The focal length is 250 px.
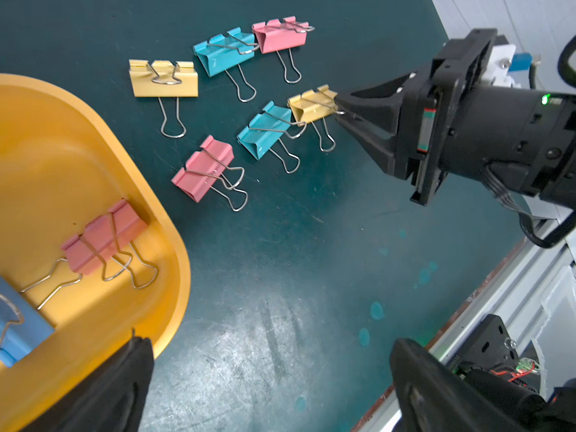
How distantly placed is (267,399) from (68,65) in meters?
0.30

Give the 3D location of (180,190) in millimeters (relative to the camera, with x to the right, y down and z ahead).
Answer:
(-90, -20, 205)

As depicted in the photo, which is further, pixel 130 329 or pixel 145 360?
pixel 130 329

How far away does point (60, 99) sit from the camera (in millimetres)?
126

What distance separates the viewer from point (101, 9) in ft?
0.63

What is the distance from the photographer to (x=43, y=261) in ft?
0.54

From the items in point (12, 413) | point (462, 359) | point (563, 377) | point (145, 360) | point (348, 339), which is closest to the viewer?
point (145, 360)

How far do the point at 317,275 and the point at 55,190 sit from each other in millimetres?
220

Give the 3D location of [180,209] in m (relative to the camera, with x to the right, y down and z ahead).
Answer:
(-0.089, -0.005, 0.204)

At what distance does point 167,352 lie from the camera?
194 millimetres

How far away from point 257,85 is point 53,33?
0.16 meters

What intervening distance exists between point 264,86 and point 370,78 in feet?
0.43

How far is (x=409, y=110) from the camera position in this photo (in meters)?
0.16

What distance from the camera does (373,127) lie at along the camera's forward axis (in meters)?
0.21

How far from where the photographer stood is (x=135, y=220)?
17.4cm

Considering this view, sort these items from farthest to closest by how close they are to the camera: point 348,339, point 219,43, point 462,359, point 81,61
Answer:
point 462,359
point 348,339
point 219,43
point 81,61

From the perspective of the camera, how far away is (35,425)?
61mm

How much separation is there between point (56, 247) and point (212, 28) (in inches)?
8.37

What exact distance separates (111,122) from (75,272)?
0.11 m

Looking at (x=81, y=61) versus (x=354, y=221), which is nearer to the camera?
(x=81, y=61)

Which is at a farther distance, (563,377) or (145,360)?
(563,377)

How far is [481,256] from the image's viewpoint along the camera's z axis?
34.4 cm

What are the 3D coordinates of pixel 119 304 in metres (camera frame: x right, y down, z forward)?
(-0.124, 0.061, 0.181)
